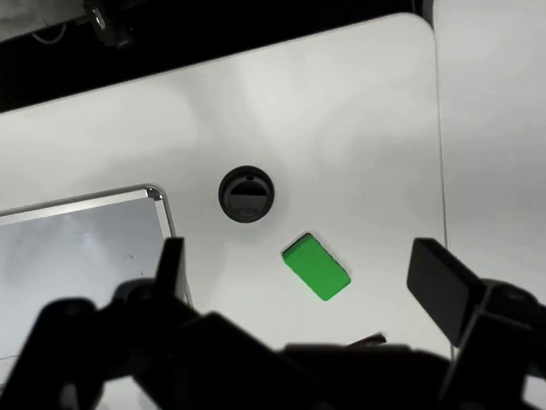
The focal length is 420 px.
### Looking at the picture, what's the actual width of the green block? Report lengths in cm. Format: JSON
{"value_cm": 5.5}

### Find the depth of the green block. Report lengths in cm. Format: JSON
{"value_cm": 61.5}

